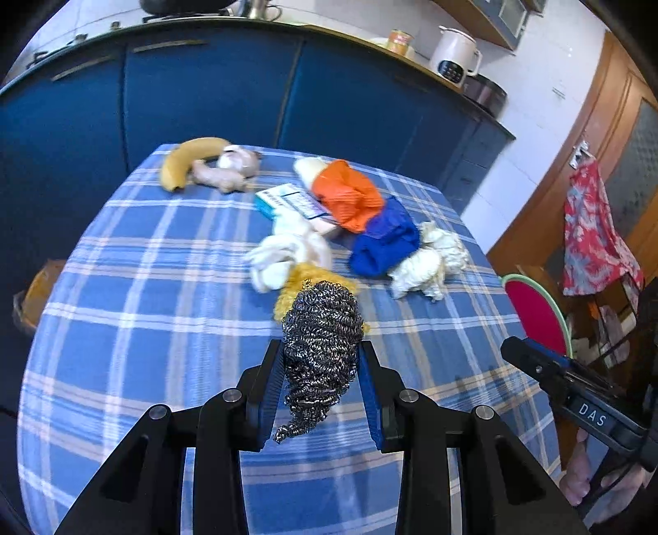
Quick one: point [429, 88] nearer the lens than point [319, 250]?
no
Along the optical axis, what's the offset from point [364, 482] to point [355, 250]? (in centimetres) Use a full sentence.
Compared with point [364, 482], point [355, 250] is farther from the lens by 11.5 cm.
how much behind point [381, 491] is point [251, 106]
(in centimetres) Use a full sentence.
The camera's distance to point [251, 106] is greater than its distance to point [381, 491] by 33.8 cm.
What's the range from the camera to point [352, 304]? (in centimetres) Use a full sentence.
From the viewpoint of this photo, point [352, 304] is 12.4 cm away.
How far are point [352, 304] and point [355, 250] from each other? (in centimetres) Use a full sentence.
The direct distance between point [352, 304] and point [355, 250] works out to 12.7 cm.
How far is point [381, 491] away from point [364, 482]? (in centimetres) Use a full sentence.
Going straight from point [381, 491] to point [364, 482] covers 1.5 cm.
